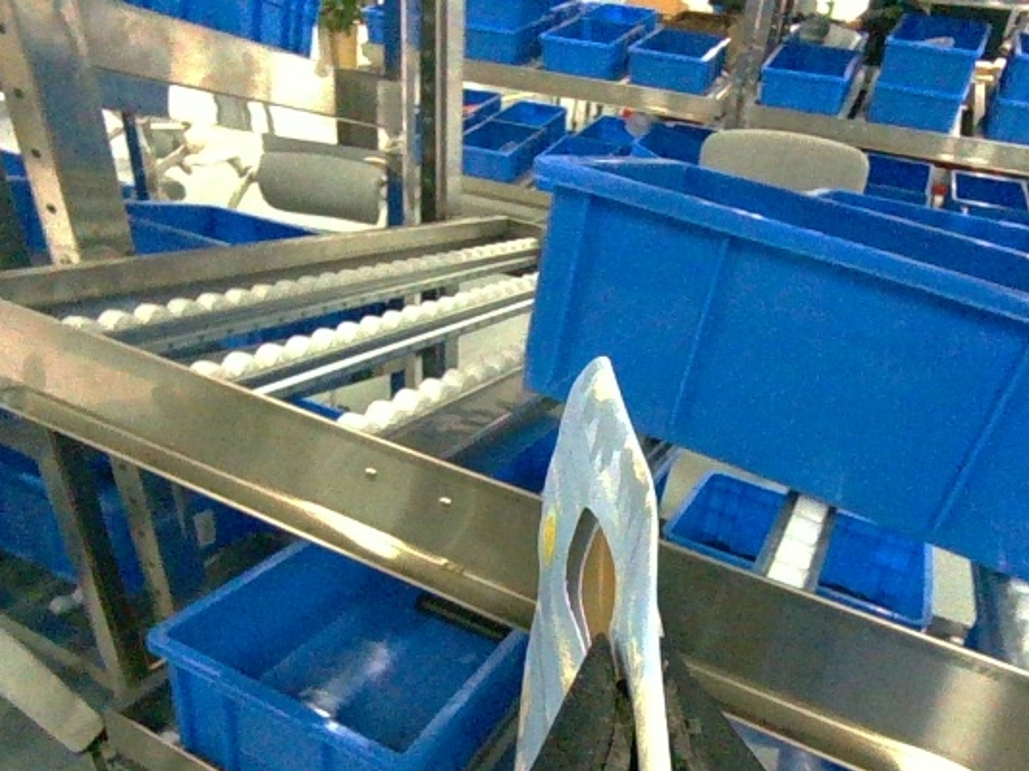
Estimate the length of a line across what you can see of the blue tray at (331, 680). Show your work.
True size: about 37.4 cm
Endpoints: (194, 604), (471, 757)
Size in the image = sqrt((471 - 194)^2 + (757 - 604)^2) = 316 px
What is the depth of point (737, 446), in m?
0.564
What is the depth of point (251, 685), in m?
0.835
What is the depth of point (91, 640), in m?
1.176
